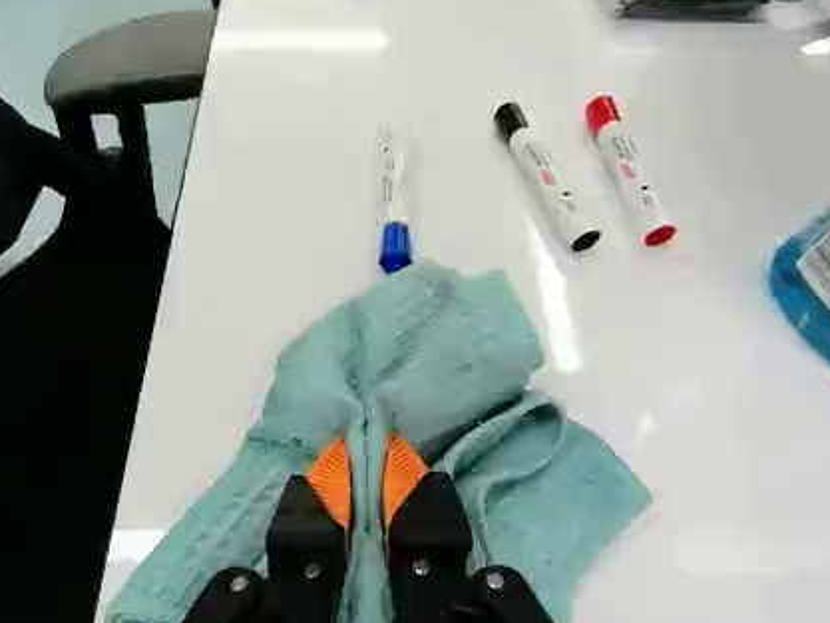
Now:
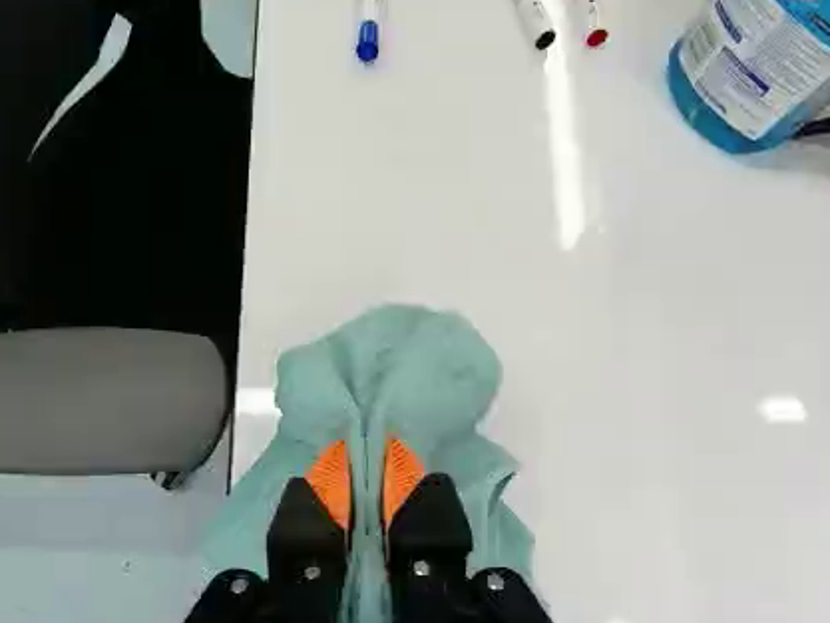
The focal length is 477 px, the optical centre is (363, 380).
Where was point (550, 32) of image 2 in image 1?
[593, 231]
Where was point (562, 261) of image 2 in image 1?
out of view
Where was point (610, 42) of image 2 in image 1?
[677, 240]
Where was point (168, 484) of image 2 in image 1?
out of view
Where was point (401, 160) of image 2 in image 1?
hidden
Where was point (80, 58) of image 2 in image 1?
out of view
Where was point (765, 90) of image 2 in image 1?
out of view
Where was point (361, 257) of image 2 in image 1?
out of view
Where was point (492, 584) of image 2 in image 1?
on the gripper
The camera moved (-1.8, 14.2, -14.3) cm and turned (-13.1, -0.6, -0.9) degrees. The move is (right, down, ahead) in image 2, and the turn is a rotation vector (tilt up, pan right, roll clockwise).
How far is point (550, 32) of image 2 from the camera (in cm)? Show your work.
In image 1: (593, 231)
Lens distortion: small
Corrected for the turn = (593, 231) rotated by (13.1, 0.6, 0.9) degrees = (628, 103)
Shift in x = 628 - 550 = 78 px
Pixels from centre = 628 - 363 = 265 px
Depth = (focal length × move right - pixels from centre × move ahead) / shift = (477 × (-1.8) - 265 × (-14.3)) / 78 = (-858.6 - (-3789.5)) / 78 = 2930.9 / 78 = 37.6 cm
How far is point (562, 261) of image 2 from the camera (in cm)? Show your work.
In image 1: out of view, so can't triangulate
Estimated depth ≈ 34.3 cm
